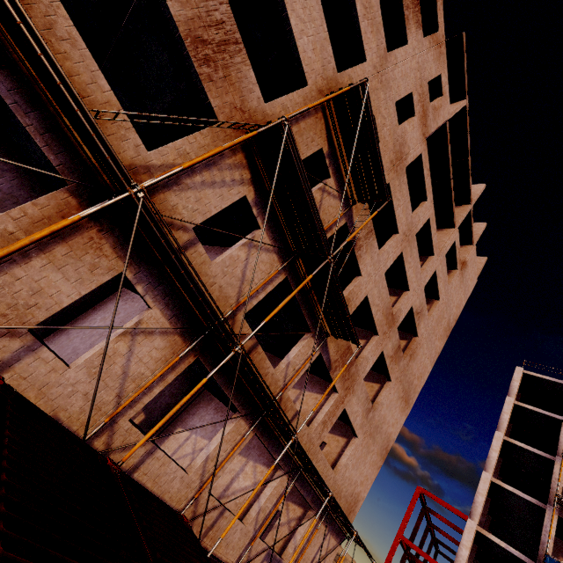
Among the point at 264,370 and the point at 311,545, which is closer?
the point at 264,370

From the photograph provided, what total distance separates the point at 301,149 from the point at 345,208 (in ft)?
10.7

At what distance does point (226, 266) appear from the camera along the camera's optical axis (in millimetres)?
8281

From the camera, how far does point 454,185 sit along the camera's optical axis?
77.5ft

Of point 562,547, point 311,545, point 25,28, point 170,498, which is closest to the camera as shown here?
point 25,28

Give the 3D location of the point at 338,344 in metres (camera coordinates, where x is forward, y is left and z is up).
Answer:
(12.74, -2.57, -2.85)

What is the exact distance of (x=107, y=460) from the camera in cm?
488

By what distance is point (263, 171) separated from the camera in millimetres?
8430

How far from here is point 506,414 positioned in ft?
86.8

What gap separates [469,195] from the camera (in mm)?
23344

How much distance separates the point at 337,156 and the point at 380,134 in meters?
3.48

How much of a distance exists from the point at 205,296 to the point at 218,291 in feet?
7.25

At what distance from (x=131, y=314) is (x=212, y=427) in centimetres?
808

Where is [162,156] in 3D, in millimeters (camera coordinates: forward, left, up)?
(6703, 2838, 2985)

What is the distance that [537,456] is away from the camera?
2388cm

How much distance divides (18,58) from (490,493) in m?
37.6

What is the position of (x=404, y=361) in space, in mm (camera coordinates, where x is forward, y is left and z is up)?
(18047, -7867, -5104)

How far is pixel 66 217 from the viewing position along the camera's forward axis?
18.5 feet

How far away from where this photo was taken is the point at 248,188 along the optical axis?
27.7ft

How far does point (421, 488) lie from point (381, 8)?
33.9m

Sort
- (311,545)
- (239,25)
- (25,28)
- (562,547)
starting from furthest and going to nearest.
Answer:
(562,547) → (311,545) → (239,25) → (25,28)

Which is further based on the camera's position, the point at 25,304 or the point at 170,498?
the point at 170,498

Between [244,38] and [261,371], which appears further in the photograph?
[244,38]
